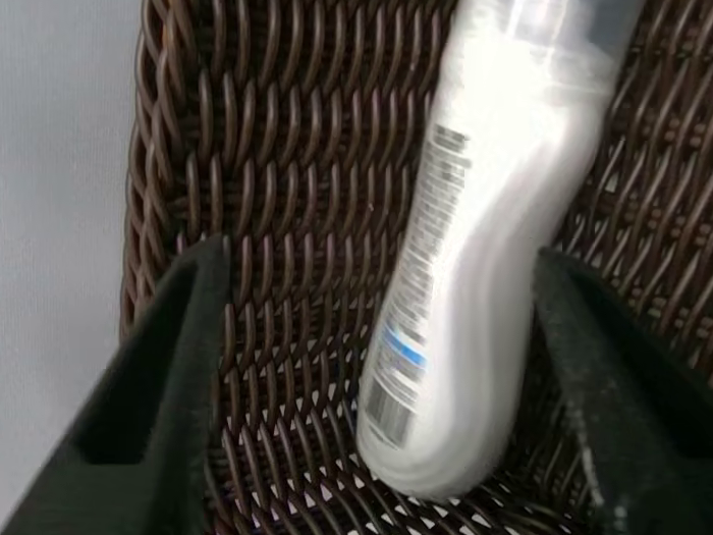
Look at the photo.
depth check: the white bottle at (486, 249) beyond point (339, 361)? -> no
